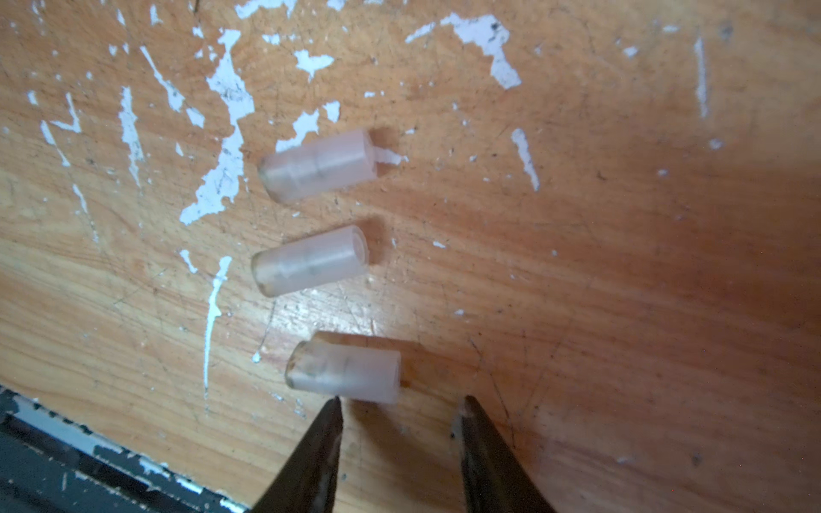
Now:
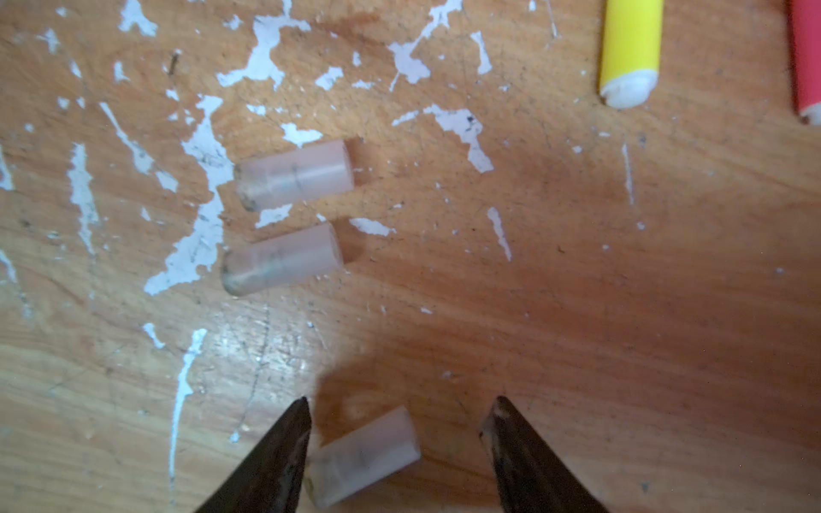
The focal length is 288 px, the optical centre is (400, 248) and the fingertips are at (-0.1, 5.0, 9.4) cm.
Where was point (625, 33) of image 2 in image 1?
out of view
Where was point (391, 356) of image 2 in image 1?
[401, 291]
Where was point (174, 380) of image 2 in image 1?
[206, 302]
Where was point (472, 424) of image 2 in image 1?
[486, 367]
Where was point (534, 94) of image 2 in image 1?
out of view
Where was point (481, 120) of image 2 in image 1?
[508, 26]
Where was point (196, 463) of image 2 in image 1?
[225, 377]
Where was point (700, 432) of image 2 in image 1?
[782, 405]
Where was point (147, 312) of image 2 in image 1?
[183, 240]
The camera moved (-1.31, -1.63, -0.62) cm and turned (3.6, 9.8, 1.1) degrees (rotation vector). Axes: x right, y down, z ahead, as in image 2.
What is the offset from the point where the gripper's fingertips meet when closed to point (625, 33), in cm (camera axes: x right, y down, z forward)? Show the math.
Same point in image 1: out of view, so can't triangulate
Depth by eye ≈ 9.5 cm
Right of the camera ≈ 7.4 cm
Down from the camera ≈ -6.7 cm
Offset = (right, down, depth) − fingertips = (7.4, -6.7, 9.5) − (-0.1, 5.0, 9.4) = (7.5, -11.7, 0.1) cm
Between the fingers? no
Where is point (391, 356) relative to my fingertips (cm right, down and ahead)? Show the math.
Same point in image 1: (401, 291)
Lens distortion: small
Corrected for the turn = (401, 291) rotated by (-3.6, -9.8, -1.1) degrees = (352, 311)
Disparity in y = 311 − 356 = -45 px
Pixels from centre = 311 − 248 = 63 px
Depth = (focal length × move down − pixels from centre × move ahead) / disparity = (288 × (-1.63) − 63 × (-0.62)) / (-45) = (-469.44 − (-39.06)) / (-45) = -430.38 / (-45) = 9.6 cm
Right of the camera ≈ -0.3 cm
Down from the camera ≈ 3.4 cm
Offset = (right, down, depth) − fingertips = (-0.3, 3.4, 9.6) − (-0.1, 5.0, 9.4) = (-0.2, -1.6, 0.2) cm
Between the fingers? maybe
